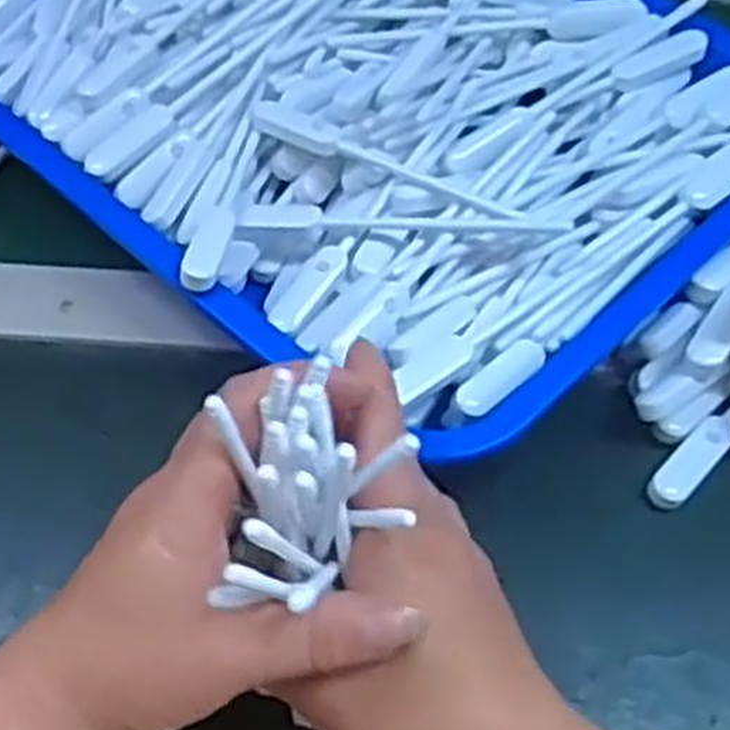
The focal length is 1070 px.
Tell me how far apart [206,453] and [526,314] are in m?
0.174

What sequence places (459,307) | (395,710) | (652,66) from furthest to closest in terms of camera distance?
1. (652,66)
2. (459,307)
3. (395,710)

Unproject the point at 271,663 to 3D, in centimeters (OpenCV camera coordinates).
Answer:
(-2.6, 8.2, 29.1)

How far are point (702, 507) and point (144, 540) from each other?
9.14 inches

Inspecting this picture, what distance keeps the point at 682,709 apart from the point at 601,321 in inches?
5.72

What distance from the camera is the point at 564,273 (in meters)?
0.448

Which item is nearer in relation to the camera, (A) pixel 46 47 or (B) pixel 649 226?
(B) pixel 649 226

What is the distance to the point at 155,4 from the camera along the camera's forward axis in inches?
19.86

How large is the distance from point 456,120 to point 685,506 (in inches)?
7.44

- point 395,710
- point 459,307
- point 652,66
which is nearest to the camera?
point 395,710

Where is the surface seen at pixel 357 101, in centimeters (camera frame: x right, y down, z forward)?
(-0.4, -11.5, 48.0)

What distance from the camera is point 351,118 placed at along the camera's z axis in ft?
1.572

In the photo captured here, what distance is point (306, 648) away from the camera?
0.291 metres

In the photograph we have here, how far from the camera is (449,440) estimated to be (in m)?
0.392

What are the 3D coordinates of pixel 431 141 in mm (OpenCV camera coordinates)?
(27, -96, 475)

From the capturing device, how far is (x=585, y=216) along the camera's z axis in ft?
1.519

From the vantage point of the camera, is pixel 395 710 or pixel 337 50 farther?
pixel 337 50

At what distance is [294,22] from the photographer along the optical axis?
0.497 meters

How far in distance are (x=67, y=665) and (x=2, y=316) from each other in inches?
8.91

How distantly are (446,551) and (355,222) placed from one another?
180 mm

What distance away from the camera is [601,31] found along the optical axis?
507 millimetres

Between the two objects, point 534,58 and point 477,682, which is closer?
point 477,682

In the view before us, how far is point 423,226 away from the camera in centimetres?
45.1
